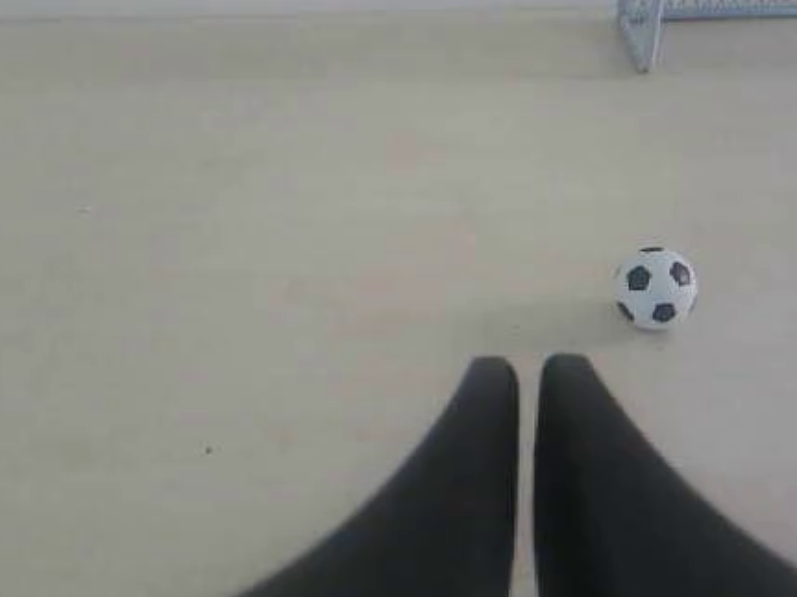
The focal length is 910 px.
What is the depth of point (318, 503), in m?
0.318
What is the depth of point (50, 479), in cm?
32.3
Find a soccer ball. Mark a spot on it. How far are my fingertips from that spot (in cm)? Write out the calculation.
Where the fingertips would meet: at (543, 465), depth ≈ 12.0 cm
Soccer ball: at (655, 281), depth ≈ 37.4 cm
Ahead = object depth - fingertip depth = 37.4 - 12.0 = 25.4 cm
Right of the fingertips ≈ 5.0 cm
Down from the fingertips ≈ -0.8 cm
Total distance = √(ahead² + right² + down²) = √(25.4² + 5.0² + (-0.8)²) = 25.9 cm
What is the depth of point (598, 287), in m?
0.419
